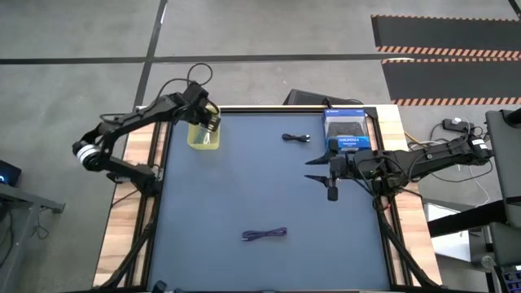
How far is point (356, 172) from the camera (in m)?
0.745
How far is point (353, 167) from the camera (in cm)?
74.9
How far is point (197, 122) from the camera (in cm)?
94.9
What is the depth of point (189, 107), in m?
0.821
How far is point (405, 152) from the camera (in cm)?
73.6
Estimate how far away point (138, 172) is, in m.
0.875
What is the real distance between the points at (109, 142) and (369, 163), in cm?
68.1
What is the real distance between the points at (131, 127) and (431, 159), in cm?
83.5
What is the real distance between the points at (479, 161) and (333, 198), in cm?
42.8
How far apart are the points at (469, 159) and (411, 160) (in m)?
0.169
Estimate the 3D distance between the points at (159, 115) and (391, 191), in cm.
81.4
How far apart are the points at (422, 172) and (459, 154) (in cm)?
15.5
